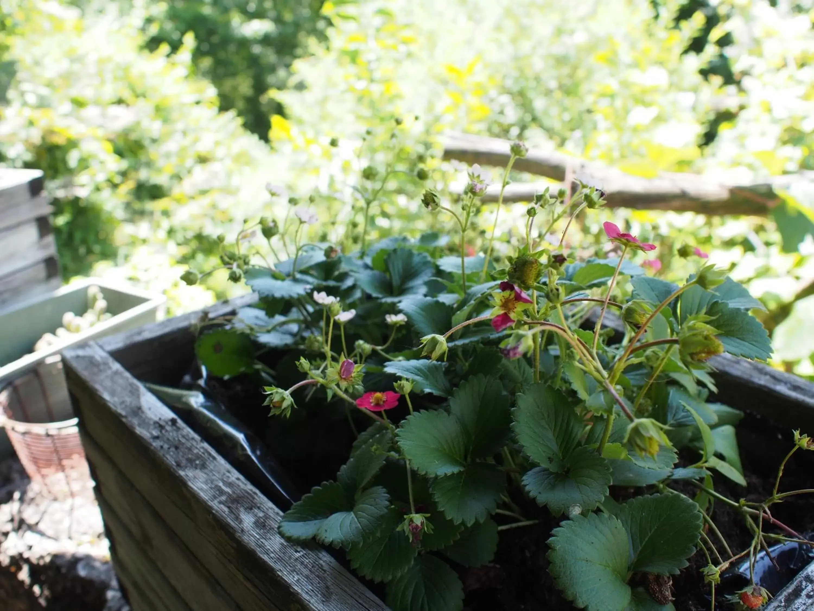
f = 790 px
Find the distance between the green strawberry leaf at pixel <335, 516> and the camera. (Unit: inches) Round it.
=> Roughly 30 inches.
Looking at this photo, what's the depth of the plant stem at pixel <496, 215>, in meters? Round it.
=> Roughly 0.83 meters.
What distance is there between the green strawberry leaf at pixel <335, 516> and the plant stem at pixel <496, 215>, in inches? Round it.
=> Roughly 14 inches.
